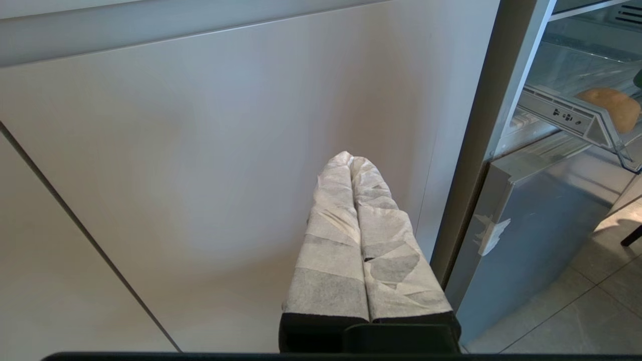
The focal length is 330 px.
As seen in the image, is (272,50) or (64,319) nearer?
(272,50)

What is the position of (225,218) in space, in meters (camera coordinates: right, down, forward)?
(-0.113, 0.040, 0.386)

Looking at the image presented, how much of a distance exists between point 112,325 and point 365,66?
427 mm

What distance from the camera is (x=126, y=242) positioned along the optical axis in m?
0.337

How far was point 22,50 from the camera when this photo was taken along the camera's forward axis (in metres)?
0.218

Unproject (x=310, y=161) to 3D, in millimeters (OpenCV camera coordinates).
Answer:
(-14, -29, 399)

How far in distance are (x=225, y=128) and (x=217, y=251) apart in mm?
170

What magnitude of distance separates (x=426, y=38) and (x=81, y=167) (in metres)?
0.377

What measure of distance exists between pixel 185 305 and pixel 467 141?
1.716 ft

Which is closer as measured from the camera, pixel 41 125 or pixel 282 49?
pixel 41 125

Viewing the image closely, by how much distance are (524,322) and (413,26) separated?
46.96 inches

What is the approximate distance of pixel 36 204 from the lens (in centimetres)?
27.3

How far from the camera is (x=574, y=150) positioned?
0.593 m

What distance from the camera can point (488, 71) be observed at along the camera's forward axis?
495 millimetres

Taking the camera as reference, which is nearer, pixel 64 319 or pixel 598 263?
pixel 64 319

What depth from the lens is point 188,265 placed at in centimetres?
39.9

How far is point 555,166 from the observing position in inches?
22.48

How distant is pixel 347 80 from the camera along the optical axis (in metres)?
0.359

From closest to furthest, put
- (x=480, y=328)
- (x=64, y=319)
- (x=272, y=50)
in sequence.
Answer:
(x=272, y=50) < (x=64, y=319) < (x=480, y=328)

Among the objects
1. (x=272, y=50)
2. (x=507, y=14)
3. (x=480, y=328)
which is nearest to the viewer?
(x=272, y=50)

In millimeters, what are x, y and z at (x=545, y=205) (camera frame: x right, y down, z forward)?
(454, 42, 656)

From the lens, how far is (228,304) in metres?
0.480

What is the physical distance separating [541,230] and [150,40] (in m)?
0.833
